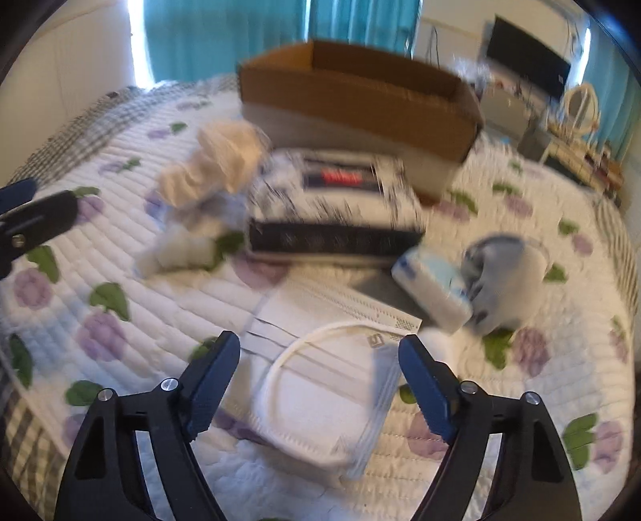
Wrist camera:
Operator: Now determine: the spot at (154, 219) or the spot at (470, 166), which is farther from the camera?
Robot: the spot at (470, 166)
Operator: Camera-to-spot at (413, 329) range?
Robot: 12.6 cm
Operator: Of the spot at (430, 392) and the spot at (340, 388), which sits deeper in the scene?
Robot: the spot at (340, 388)
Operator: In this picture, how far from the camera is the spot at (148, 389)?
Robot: 11.2 cm
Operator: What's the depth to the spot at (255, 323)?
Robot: 13.3 cm
